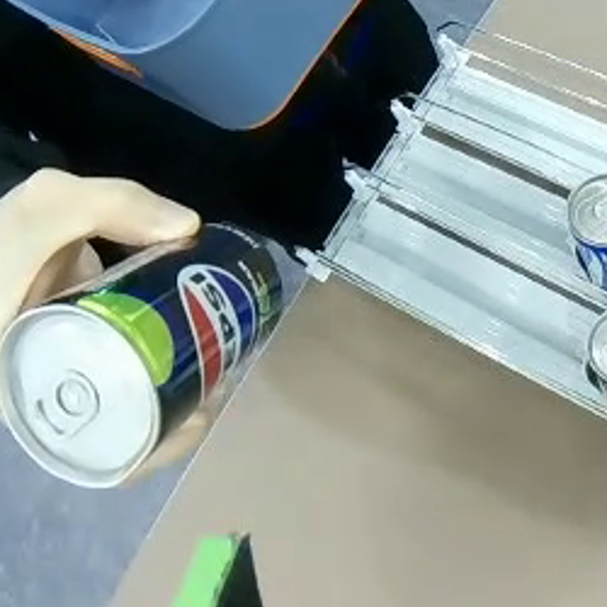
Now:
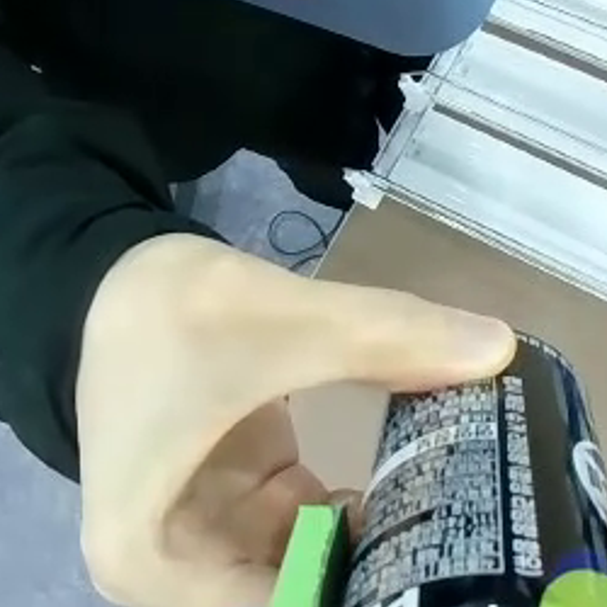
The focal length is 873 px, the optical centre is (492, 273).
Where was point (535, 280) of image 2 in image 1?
[446, 345]
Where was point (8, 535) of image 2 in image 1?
[43, 579]
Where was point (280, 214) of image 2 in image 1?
hidden
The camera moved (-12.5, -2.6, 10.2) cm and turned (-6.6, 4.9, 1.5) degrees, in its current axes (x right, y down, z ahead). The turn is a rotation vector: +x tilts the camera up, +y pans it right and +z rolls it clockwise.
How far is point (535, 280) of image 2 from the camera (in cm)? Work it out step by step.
Same point in image 1: (446, 345)
Lens distortion: small
With the camera's turn undone = (446, 345) rotated by (6.6, -4.9, -1.5) degrees = (371, 247)
Shift in x = 371 - 535 = -164 px
Pixels from centre = 371 - 492 = -121 px
Depth = (focal length * move right - pixels from centre * move ahead) / shift = (873 * (-12.5) - (-121) * 10.2) / (-164) = (-10912.5 - (-1234.2)) / (-164) = -9678.3 / (-164) = 59.0 cm
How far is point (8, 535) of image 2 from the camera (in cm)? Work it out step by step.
Same point in image 1: (43, 579)
Lens distortion: too large to triangulate
Depth by eye ~ 155.8 cm
